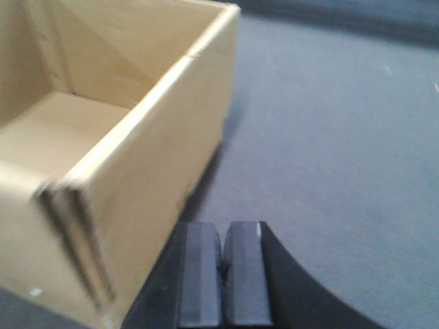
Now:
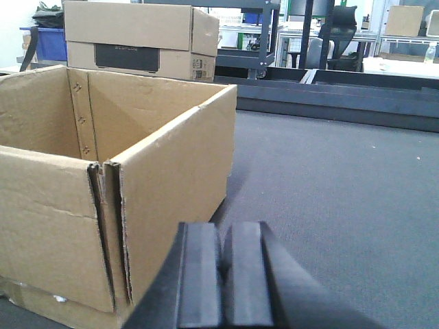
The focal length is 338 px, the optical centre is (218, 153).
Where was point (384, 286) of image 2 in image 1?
[392, 257]
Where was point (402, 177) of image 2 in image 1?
[419, 114]
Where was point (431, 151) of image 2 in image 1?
out of view
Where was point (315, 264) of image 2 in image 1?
[319, 229]
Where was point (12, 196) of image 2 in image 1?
out of view
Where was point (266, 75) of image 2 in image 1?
out of view
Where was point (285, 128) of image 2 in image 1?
[289, 43]
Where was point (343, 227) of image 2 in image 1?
[351, 182]
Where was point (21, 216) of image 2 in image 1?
out of view
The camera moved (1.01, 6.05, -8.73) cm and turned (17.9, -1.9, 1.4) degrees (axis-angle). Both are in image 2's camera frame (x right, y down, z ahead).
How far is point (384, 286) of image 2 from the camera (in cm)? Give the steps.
In image 1: (392, 257)
Lens distortion: small
Corrected for the turn = (392, 257) rotated by (-17.9, 1.9, -1.4) degrees = (442, 388)
Shift in y = 388 - 286 = 102 px
Pixels from centre = 388 - 153 = 235 px
Depth = (focal length * move down - pixels from centre * move ahead) / shift = (338 * 6.05 - 235 * (-8.73)) / 102 = (2044.9 - (-2051.55)) / 102 = 4096.45 / 102 = 40.2 cm
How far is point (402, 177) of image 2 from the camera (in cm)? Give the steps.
In image 1: (419, 114)
Lens distortion: small
Corrected for the turn = (419, 114) rotated by (-17.9, 1.9, -1.4) degrees = (437, 216)
Shift in y = 216 - 177 = 39 px
Pixels from centre = 216 - 153 = 63 px
Depth = (focal length * move down - pixels from centre * move ahead) / shift = (338 * 6.05 - 63 * (-8.73)) / 39 = (2044.9 - (-549.99)) / 39 = 2594.89 / 39 = 66.5 cm
